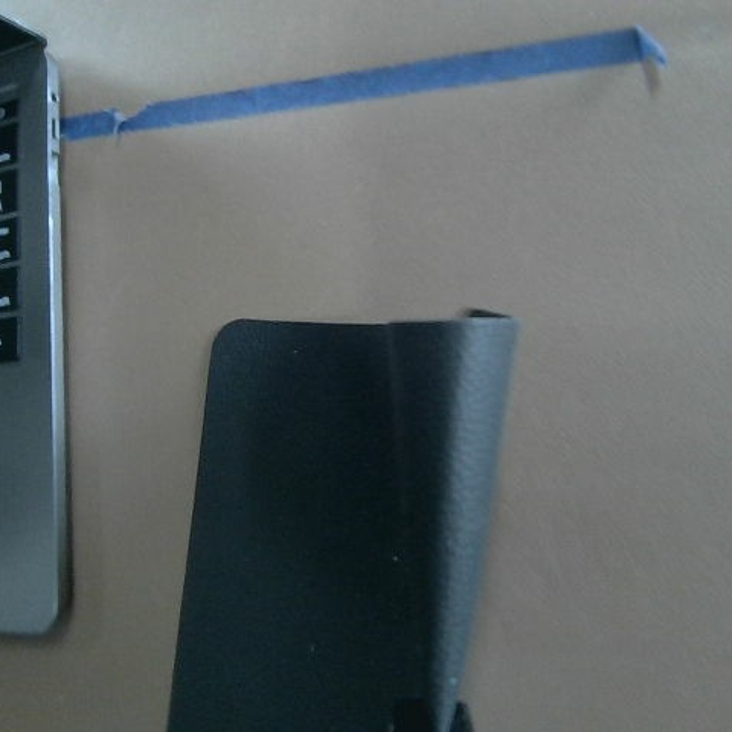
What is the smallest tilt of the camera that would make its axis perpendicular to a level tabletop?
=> approx. 21°
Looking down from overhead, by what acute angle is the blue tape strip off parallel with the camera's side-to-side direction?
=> approx. 2°
